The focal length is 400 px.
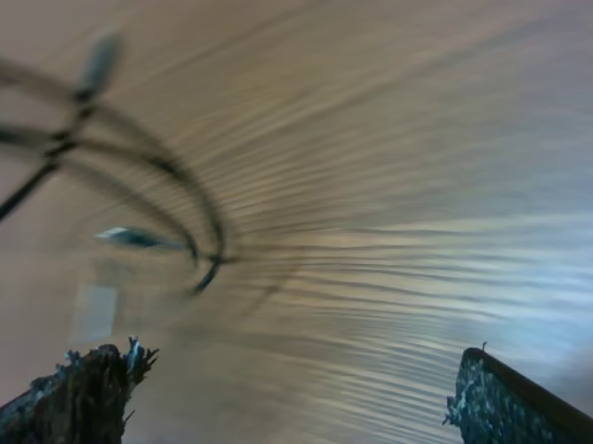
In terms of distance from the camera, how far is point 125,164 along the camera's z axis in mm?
468

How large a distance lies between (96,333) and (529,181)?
414mm

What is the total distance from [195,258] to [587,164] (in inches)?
11.29

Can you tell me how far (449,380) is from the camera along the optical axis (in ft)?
0.685

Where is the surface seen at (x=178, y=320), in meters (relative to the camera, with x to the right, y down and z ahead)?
(-0.102, 0.085, 0.346)

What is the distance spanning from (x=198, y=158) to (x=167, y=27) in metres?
0.220

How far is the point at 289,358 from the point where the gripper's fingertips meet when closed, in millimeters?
184

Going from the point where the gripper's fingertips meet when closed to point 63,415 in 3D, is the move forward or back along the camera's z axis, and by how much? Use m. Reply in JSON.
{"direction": "back", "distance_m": 0.029}

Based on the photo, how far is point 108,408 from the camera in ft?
0.265

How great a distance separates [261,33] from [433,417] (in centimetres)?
34.5

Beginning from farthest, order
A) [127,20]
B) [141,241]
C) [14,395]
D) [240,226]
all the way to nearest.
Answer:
1. [127,20]
2. [14,395]
3. [141,241]
4. [240,226]

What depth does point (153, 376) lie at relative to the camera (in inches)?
13.68

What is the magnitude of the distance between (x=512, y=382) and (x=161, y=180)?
39.3 cm

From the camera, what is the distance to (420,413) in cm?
21.3

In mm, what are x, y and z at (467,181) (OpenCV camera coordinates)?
(98, -23, 229)

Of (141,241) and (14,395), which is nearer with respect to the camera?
(141,241)

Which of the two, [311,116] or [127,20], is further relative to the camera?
[127,20]

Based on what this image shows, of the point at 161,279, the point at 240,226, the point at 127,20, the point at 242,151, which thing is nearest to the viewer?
the point at 240,226

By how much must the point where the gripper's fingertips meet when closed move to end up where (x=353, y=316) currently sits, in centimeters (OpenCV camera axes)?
(3.6, 2.4, 15.5)

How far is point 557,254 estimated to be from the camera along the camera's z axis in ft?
0.637

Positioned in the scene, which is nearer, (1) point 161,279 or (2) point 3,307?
(1) point 161,279

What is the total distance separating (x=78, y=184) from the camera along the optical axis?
0.530m

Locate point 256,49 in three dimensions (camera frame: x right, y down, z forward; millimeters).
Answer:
(-38, -163, 377)

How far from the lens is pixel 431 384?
21.4cm

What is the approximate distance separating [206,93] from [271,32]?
89 millimetres

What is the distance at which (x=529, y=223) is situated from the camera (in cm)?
20.5

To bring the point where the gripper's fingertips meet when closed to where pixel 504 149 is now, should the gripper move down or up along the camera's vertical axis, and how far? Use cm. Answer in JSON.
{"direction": "up", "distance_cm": 7.5}
